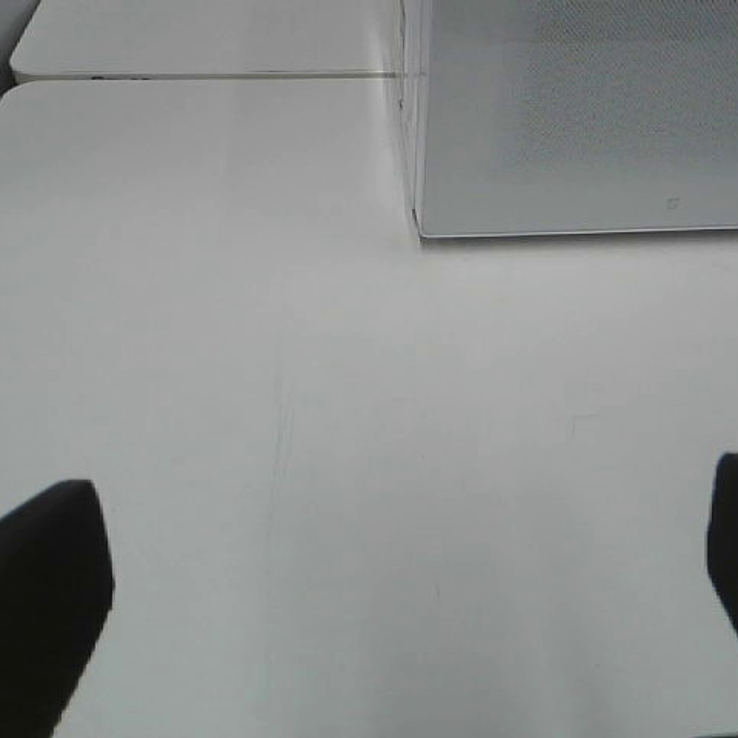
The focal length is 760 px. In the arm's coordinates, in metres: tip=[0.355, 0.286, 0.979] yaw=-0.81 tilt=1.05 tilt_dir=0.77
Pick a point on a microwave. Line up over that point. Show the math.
Microwave: at (561, 116)
Going straight down, the gripper lands: below the image
Error right in the image ≈ 0.095 m
Error up in the image ≈ 0.352 m
Image right, in the arm's axes = (cos(yaw), sin(yaw)) = (cos(-0.81), sin(-0.81)) = (0.689, -0.724)
Image up, in the arm's axes = (-sin(yaw), cos(yaw)) = (0.724, 0.689)
Move = error right × image right + error up × image up = 0.095 × (0.689, -0.724) + 0.352 × (0.724, 0.689) = (0.320, 0.174) m
New position = tip + move = (0.355, 0.286) + (0.320, 0.174) = (0.675, 0.460) m
Distance to move = √(0.320² + 0.174²) = 0.364 m
Already lined up (within 0.02 m)? 0.364 ≥ 0.02, so no
